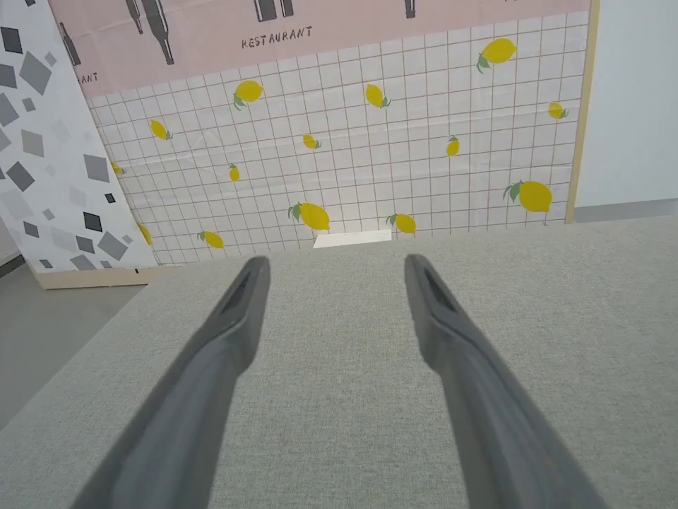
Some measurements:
the spot at pixel x=41, y=404 depth (from camera) (mm): 311
the spot at pixel x=375, y=264 depth (from camera) (mm): 431
farther target (the spot at pixel x=42, y=97, the spot at pixel x=332, y=365): spot at pixel x=42, y=97
the spot at pixel x=175, y=300 camera range (mm): 441
greater camera distance (the spot at pixel x=111, y=184, the spot at pixel x=530, y=340): spot at pixel x=111, y=184
the spot at pixel x=175, y=300–the spot at pixel x=375, y=264 distance (mm): 260
